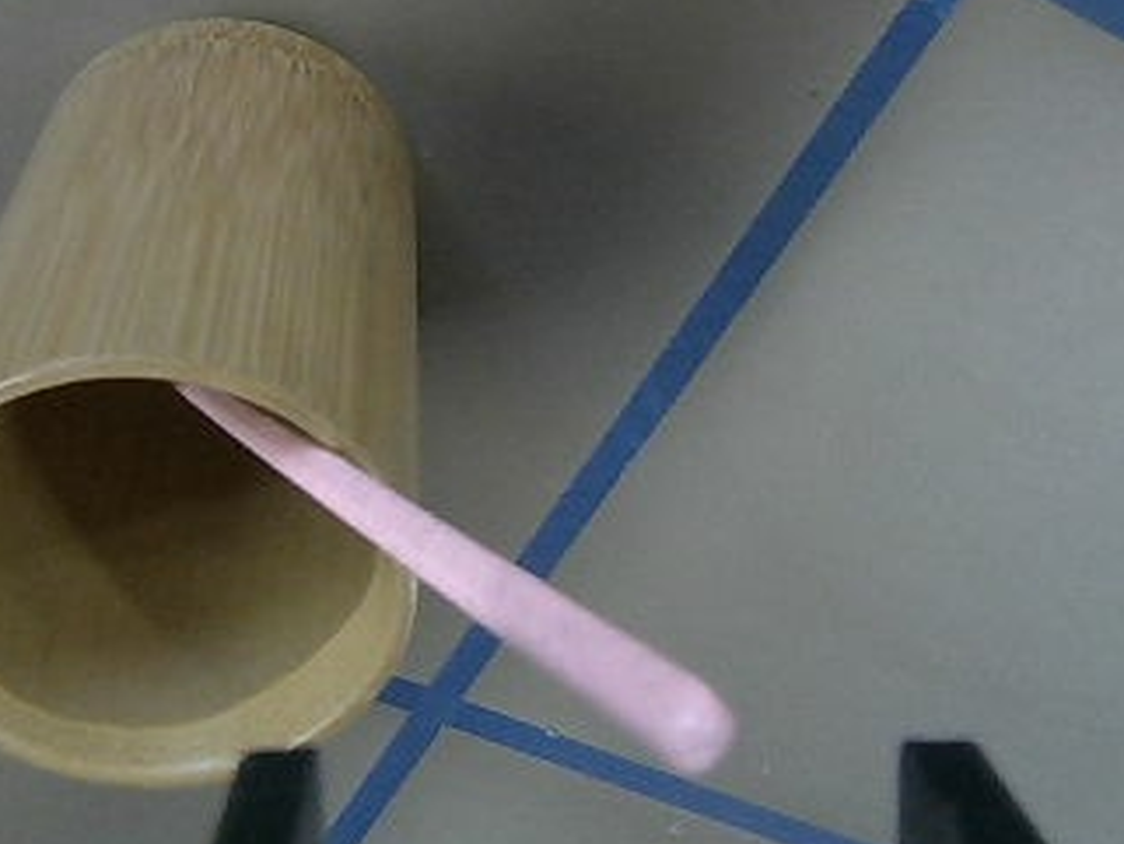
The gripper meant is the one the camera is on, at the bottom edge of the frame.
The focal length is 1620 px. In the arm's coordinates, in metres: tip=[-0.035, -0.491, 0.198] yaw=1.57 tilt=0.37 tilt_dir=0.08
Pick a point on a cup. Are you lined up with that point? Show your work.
Cup: at (110, 593)
Where the gripper would land: (586, 663)
Error right in the image ~ -0.077 m
Error up in the image ~ -0.060 m, ignoring height (the point only appears above the landing spot because of the viewpoint)
Image right, in the arm's axes = (cos(yaw), sin(yaw)) = (cos(1.57), sin(1.57)) = (0.001, 1.000)
Image up, in the arm's axes = (-sin(yaw), cos(yaw)) = (-1.000, 0.001)
Move = error right * image right + error up * image up = -0.077 * (0.001, 1.000) + (-0.060) * (-1.000, 0.001) = (0.060, -0.077) m
Target = tip + move = (-0.035, -0.491) + (0.060, -0.077) = (0.025, -0.568) m
Length of the move = sqrt(0.060**2 + (-0.077)**2) = 0.098 m
Lined up (within 0.02 m)? 0.098 >= 0.02, so no
